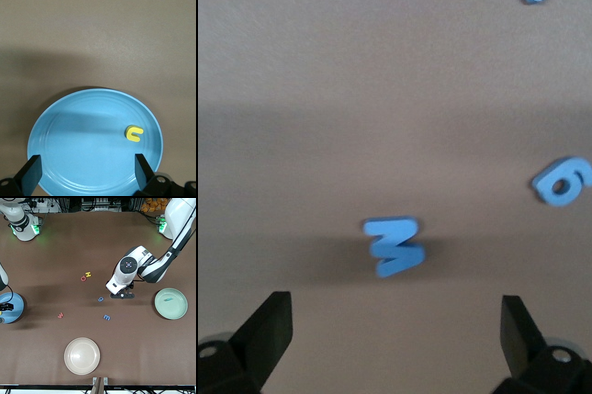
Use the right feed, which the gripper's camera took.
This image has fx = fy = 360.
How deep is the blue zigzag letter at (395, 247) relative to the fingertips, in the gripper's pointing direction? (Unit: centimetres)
About 5.9 centimetres, forward only.
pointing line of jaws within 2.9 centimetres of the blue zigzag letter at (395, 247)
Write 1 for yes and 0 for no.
1
